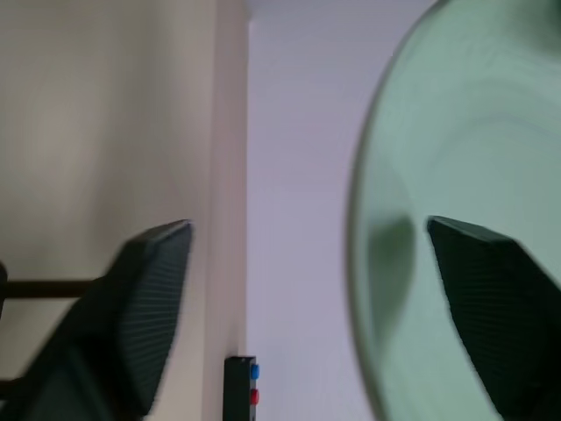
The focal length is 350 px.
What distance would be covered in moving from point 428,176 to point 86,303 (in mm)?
99

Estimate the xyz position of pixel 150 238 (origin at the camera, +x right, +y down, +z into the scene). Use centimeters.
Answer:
(-2.9, 0.6, 7.8)

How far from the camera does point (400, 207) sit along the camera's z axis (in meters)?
0.099

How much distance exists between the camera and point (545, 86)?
5.48 inches

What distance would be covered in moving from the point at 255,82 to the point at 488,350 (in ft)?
2.328

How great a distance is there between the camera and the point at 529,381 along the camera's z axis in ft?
0.207

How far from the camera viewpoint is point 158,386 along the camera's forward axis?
75 millimetres

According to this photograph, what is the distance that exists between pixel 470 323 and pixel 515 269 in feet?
0.064

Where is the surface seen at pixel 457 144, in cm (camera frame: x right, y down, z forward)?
(6.5, -2.4, 12.3)

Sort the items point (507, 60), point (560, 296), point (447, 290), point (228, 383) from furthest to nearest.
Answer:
point (228, 383), point (507, 60), point (447, 290), point (560, 296)

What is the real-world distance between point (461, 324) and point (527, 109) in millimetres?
107

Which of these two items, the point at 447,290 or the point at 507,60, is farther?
the point at 507,60

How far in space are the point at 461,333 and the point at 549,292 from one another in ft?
0.086

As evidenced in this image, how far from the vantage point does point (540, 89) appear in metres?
0.139

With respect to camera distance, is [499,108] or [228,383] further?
[228,383]

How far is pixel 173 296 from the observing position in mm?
84

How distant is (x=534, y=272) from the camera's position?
66mm

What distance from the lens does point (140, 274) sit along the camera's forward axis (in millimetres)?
66

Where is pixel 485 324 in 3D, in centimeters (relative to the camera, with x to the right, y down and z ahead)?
(4.5, 2.5, 7.4)

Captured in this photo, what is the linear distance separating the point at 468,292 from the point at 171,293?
7.0 centimetres

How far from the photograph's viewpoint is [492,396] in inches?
2.81

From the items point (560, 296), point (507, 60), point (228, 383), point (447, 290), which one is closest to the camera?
point (560, 296)
